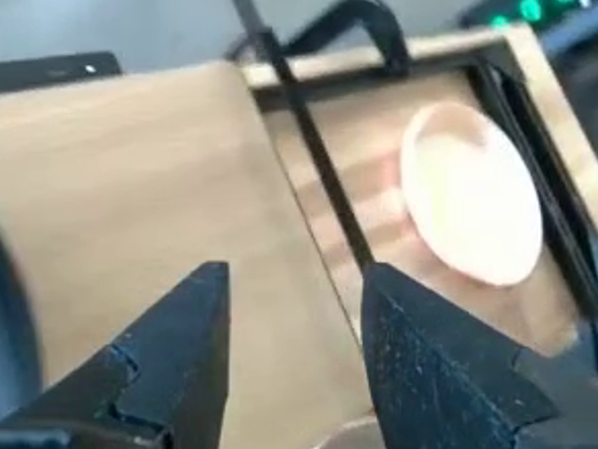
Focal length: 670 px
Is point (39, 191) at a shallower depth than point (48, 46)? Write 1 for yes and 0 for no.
1
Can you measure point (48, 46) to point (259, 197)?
about 120.9 centimetres
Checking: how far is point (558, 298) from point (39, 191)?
about 60.6 centimetres
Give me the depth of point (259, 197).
about 34.0 centimetres
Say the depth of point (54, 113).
about 28.2 centimetres
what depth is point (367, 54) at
about 64.5 centimetres
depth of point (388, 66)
about 65.4 centimetres
